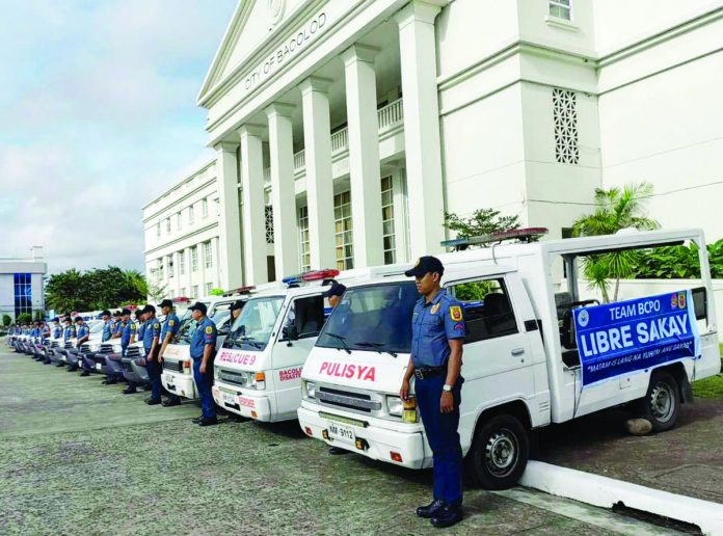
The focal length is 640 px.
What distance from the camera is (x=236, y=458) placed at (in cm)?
665

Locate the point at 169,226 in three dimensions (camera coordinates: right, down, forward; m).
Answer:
(-14.66, -3.14, 49.09)

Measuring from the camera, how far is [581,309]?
6043mm

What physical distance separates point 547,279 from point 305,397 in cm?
248

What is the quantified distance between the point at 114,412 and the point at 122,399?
1602 millimetres

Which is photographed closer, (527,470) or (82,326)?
(527,470)

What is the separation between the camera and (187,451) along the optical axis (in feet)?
23.1

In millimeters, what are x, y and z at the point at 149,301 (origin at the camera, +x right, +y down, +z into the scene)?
(-17375, 2761, 52500)

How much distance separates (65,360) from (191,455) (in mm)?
13177

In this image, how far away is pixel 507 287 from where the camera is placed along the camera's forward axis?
5.70 metres

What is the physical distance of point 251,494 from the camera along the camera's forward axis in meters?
5.37

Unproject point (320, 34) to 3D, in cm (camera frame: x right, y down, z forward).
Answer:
(-136, -774, 2130)

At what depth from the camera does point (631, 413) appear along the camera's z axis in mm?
6930

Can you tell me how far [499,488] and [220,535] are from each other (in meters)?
2.24

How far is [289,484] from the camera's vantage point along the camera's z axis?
222 inches

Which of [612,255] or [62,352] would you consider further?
[62,352]

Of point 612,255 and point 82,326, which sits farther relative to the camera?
point 82,326

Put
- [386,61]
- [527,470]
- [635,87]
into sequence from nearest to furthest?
[527,470], [635,87], [386,61]

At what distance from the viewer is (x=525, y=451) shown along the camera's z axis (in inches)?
212

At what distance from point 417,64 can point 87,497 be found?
15.1 meters

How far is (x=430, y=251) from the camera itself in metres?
17.3

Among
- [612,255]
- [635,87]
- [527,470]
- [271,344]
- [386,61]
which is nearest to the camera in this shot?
[527,470]

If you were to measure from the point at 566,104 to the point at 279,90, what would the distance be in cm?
1170
